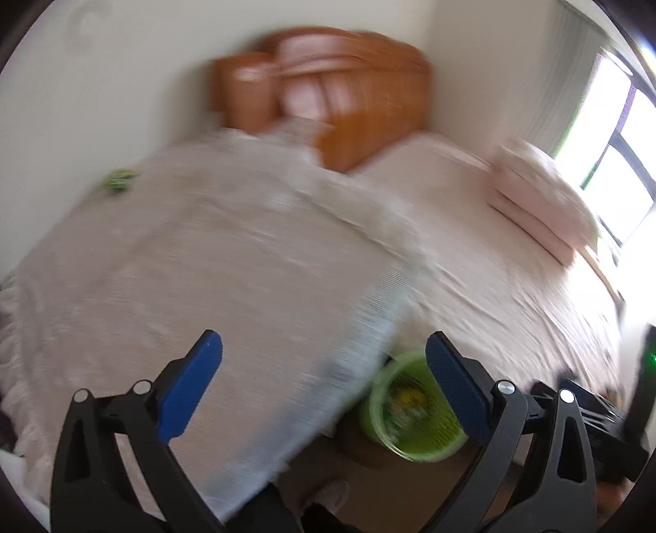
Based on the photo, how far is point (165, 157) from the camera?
452mm

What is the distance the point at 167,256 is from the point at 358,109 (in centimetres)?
82.5

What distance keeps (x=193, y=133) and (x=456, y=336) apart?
893 millimetres

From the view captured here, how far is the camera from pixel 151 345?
0.744 ft

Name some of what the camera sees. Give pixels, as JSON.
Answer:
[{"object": "lace cloth", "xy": [204, 267]}]

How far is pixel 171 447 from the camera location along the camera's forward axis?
6.59 inches

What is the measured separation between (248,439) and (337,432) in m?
0.659

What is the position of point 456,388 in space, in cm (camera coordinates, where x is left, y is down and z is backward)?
(-5.3, 4.8, -8.2)

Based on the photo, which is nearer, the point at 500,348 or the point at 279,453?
the point at 279,453

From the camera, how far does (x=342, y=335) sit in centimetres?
26.9

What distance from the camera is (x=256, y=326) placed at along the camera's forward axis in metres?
0.261

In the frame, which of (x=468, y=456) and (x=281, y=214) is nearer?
(x=281, y=214)

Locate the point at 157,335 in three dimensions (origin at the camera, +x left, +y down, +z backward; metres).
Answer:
(0.189, 0.078, -0.235)

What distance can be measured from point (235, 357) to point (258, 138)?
1.246 feet

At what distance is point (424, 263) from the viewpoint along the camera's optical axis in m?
0.352

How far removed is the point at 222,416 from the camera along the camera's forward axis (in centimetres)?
19.9

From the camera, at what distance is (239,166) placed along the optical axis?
0.399m

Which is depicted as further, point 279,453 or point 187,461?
point 279,453
